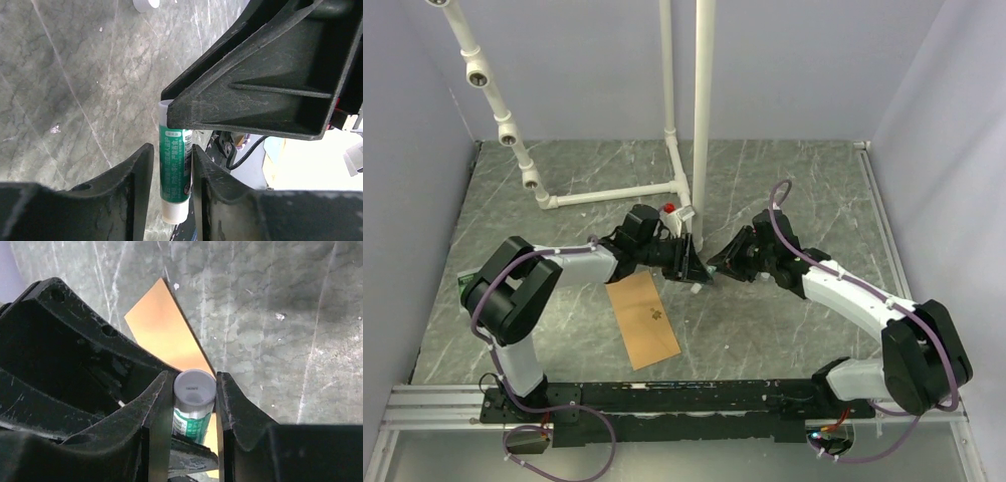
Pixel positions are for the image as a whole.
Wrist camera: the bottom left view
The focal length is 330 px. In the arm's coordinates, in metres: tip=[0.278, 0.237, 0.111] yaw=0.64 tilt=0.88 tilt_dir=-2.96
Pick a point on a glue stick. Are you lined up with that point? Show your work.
Glue stick: at (194, 398)
Going straight down, the gripper lands at: (197, 377)
Error right in the image ≈ 0.006 m
Error up in the image ≈ -0.004 m
Image right, in the arm's axes = (cos(yaw), sin(yaw)) = (cos(0.64), sin(0.64)) = (0.802, 0.597)
Image up, in the arm's axes = (-sin(yaw), cos(yaw)) = (-0.597, 0.802)
Move = error right × image right + error up × image up = 0.006 × (0.802, 0.597) + (-0.004) × (-0.597, 0.802) = (0.007, 0.000) m
Goal = tip + move = (0.278, 0.237) + (0.007, 0.000) = (0.285, 0.237) m
Distance to move = √(0.007² + 0.000²) = 0.007 m
Lined up (within 0.02 m)? 0.007 < 0.02, so yes
